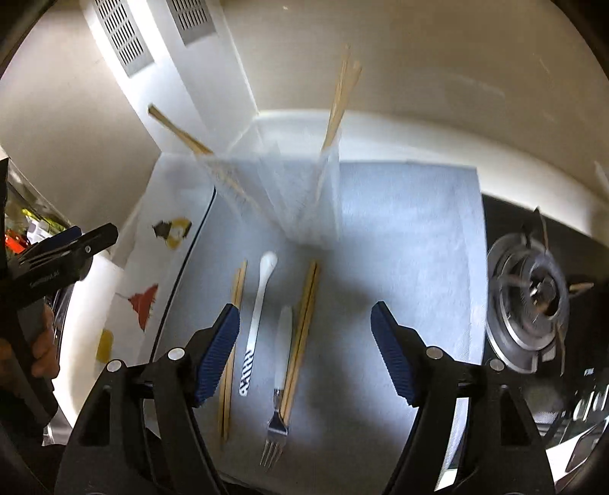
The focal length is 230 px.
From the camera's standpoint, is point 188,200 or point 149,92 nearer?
point 149,92

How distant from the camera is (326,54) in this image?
26.0 cm

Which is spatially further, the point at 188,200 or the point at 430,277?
the point at 188,200

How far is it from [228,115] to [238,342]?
34.8 centimetres

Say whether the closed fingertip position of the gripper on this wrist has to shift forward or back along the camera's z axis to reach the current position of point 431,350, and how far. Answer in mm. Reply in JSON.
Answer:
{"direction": "back", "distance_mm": 56}

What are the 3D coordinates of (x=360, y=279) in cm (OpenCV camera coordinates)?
(6.5, 3.3, 26.0)

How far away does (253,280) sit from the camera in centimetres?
28.8

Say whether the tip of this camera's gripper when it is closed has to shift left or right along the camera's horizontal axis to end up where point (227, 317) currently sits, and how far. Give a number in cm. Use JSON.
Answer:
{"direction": "left", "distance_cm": 3.5}

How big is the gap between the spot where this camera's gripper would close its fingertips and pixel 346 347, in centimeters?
12.5

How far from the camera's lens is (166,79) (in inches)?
8.45

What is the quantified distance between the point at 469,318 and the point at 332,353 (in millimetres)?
148

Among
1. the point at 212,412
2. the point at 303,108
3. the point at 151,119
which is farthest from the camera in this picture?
the point at 303,108

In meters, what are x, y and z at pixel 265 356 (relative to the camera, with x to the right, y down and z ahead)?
(-0.041, 0.117, 0.239)

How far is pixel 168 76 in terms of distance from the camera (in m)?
0.210

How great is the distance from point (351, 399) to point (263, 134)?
447 mm

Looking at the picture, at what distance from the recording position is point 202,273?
0.306 metres

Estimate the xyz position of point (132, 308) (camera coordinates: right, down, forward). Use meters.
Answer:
(-0.270, 0.092, 0.289)

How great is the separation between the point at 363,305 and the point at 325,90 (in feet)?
1.104

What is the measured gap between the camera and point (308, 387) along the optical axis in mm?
214

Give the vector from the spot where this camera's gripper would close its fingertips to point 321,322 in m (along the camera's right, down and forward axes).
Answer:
(0.019, 0.042, 0.118)

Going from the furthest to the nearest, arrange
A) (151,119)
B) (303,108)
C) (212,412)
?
1. (303,108)
2. (151,119)
3. (212,412)

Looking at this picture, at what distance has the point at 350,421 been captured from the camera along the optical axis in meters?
0.185

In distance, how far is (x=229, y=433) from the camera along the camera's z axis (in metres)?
0.197

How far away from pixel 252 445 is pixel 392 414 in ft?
0.506

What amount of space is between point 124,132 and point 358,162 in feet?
1.296

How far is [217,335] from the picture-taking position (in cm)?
8.6
